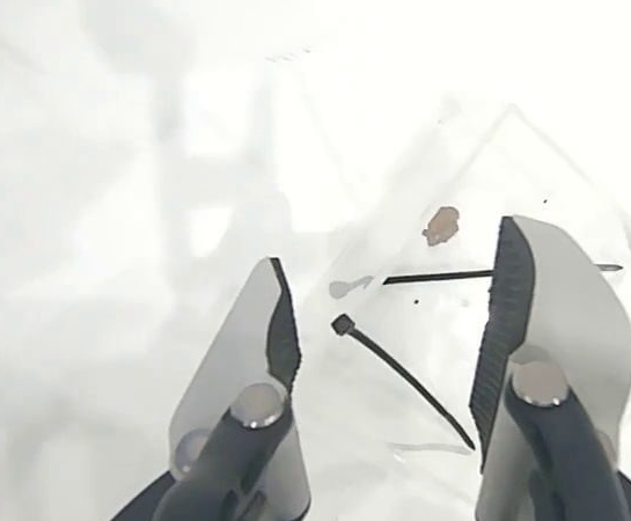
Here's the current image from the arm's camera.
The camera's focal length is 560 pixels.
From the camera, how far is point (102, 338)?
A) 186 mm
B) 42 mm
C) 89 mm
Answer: A) 186 mm
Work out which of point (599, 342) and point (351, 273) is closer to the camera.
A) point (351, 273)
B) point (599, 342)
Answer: B) point (599, 342)
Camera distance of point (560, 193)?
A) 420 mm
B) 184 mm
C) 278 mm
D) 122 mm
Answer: B) 184 mm
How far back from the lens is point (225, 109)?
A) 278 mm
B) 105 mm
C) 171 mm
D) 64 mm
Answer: C) 171 mm
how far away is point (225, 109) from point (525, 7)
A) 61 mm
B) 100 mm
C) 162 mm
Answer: B) 100 mm
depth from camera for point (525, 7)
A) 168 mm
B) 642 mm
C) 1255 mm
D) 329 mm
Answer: A) 168 mm
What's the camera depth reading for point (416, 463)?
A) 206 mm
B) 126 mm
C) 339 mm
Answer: A) 206 mm
